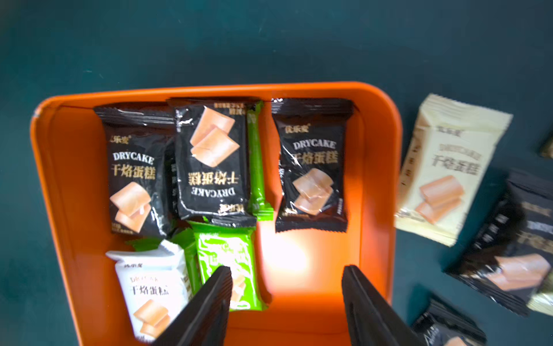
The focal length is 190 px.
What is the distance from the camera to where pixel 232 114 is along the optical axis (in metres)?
0.120

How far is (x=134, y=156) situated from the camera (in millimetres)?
123

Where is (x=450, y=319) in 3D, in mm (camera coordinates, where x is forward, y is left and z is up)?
(152, -135, -110)

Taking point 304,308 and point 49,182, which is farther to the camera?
point 304,308

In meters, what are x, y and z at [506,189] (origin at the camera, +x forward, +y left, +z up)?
(0.139, -0.165, -0.013)

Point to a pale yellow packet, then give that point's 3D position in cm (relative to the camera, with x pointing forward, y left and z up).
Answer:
[446,171], at (13.0, -11.3, -0.1)

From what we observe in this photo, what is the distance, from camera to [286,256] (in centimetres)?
16.6

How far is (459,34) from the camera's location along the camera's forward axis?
5.22 inches

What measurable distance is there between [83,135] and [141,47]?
0.254ft

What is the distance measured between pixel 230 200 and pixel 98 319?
0.124 metres

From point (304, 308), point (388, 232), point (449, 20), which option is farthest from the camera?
point (304, 308)

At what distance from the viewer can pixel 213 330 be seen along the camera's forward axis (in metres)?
0.086

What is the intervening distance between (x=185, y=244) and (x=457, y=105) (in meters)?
0.207

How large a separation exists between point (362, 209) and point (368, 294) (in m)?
0.089

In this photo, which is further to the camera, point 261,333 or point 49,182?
point 261,333

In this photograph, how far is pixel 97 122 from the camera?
0.128m

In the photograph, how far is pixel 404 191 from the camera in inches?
5.44

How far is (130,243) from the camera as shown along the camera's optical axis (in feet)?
0.482
